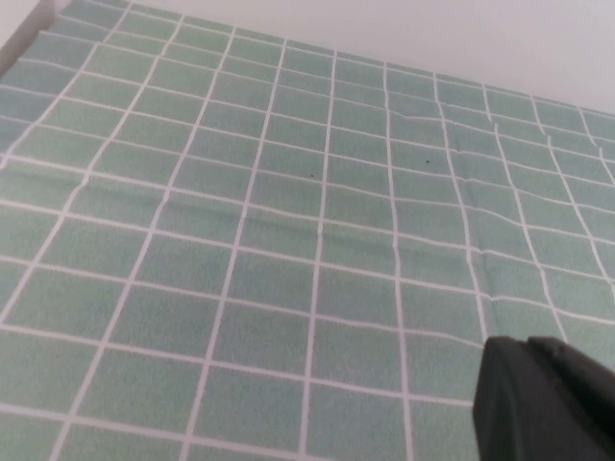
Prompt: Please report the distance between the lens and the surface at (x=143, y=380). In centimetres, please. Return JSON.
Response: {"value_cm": 27.2}

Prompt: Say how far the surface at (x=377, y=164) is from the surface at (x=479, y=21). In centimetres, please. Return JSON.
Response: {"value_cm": 22.2}

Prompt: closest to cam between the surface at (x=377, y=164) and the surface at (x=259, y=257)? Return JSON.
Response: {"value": "surface at (x=259, y=257)"}

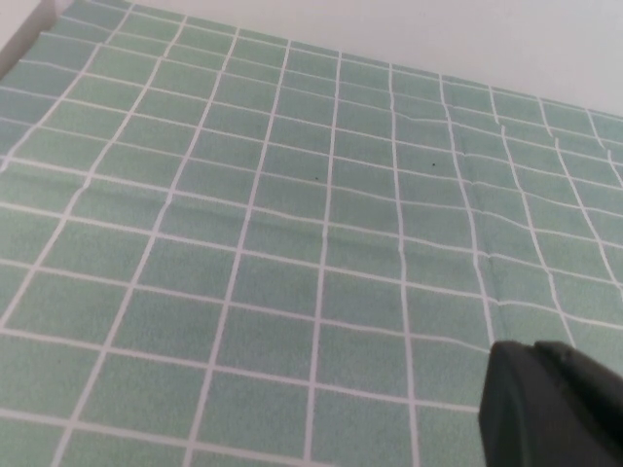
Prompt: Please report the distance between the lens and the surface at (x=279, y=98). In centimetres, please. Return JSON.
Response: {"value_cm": 49.4}

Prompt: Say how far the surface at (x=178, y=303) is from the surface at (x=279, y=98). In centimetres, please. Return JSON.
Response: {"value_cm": 24.1}

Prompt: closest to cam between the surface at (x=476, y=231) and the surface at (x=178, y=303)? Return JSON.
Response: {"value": "surface at (x=178, y=303)"}

